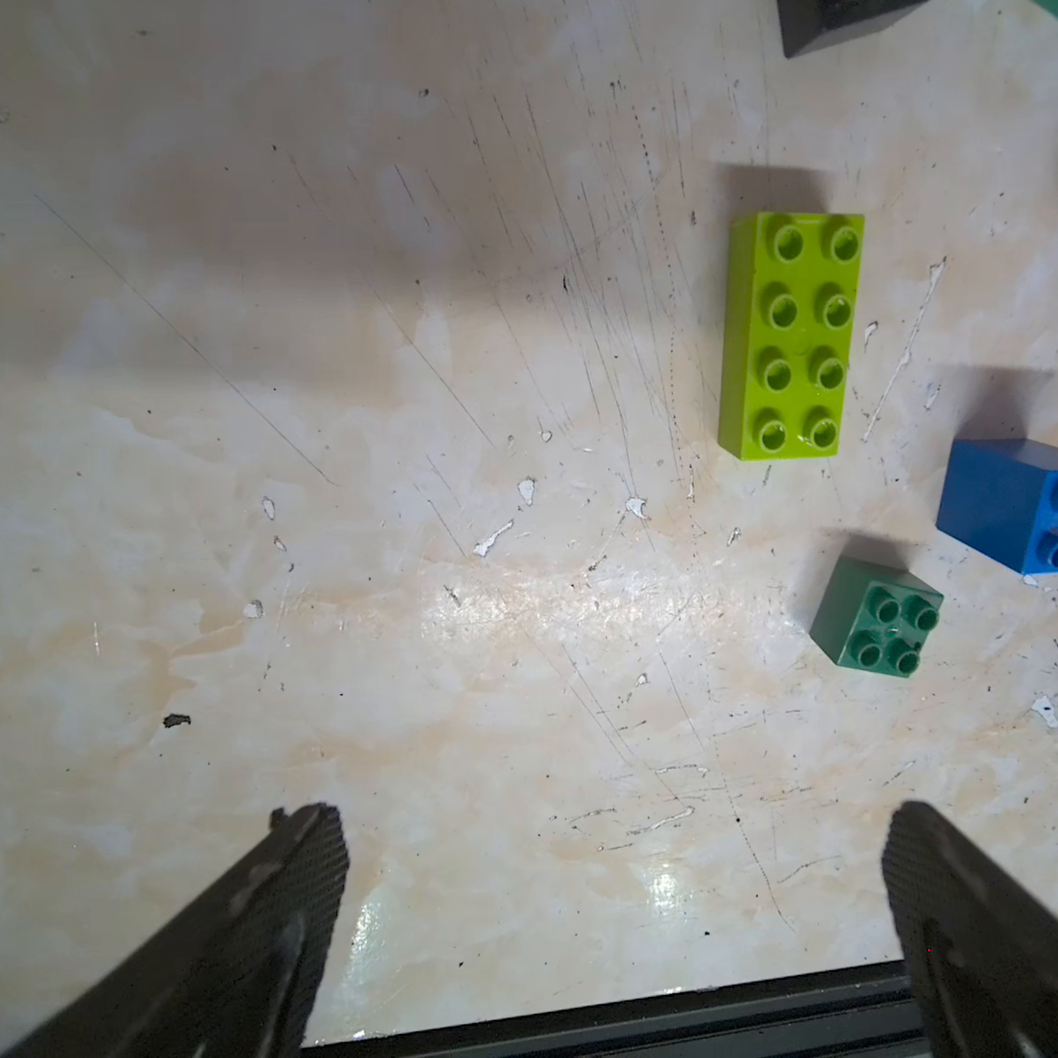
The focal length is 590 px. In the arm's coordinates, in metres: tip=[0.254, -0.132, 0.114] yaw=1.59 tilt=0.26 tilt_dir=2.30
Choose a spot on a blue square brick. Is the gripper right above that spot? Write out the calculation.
Blue square brick: pixel (1034, 502)
Spot straight below the gripper: (543, 571)
Gap right in the image ≈ 0.146 m
Gap up in the image ≈ 0.023 m
Image right, in the arm's axes = (cos(yaw), sin(yaw)) = (cos(1.59), sin(1.59)) = (-0.019, 1.000)
Image up, in the arm's axes = (-sin(yaw), cos(yaw)) = (-1.000, -0.019)
Move = gap right × image right + gap up × image up = 0.146 × (-0.019, 1.000) + 0.023 × (-1.000, -0.019) = (-0.026, 0.146) m
Target = tip + move = (0.254, -0.132) + (-0.026, 0.146) = (0.228, 0.014) m
Length of the move = √((-0.026)² + 0.146²) = 0.148 m
Lined up (within 0.02 m)? 0.148 ≥ 0.02, so no
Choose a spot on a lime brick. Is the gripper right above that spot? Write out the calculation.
Lime brick: pixel (791, 251)
Spot straight below the gripper: (543, 571)
Gap right in the image ≈ 0.068 m
Gap up in the image ≈ 0.090 m
Image right, in the arm's axes = (cos(yaw), sin(yaw)) = (cos(1.59), sin(1.59)) = (-0.019, 1.000)
Image up, in the arm's axes = (-sin(yaw), cos(yaw)) = (-1.000, -0.019)
Move = gap right × image right + gap up × image up = 0.068 × (-0.019, 1.000) + 0.090 × (-1.000, -0.019) = (-0.091, 0.066) m
Target = tip + move = (0.254, -0.132) + (-0.091, 0.066) = (0.163, -0.066) m
Length of the move = √((-0.091)² + 0.066²) = 0.112 m
Lined up (within 0.02 m)? 0.112 ≥ 0.02, so no
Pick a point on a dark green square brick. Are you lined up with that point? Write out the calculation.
Dark green square brick: pixel (875, 621)
Spot straight below the gripper: (543, 571)
Gap right in the image ≈ 0.109 m
Gap up in the image ≈ -0.018 m
Image right, in the arm's axes = (cos(yaw), sin(yaw)) = (cos(1.59), sin(1.59)) = (-0.019, 1.000)
Image up, in the arm's axes = (-sin(yaw), cos(yaw)) = (-1.000, -0.019)
Move = gap right × image right + gap up × image up = 0.109 × (-0.019, 1.000) + (-0.018) × (-1.000, -0.019) = (0.016, 0.109) m
Target = tip + move = (0.254, -0.132) + (0.016, 0.109) = (0.270, -0.023) m
Length of the move = √(0.016² + 0.109²) = 0.110 m
Lined up (within 0.02 m)? 0.110 ≥ 0.02, so no
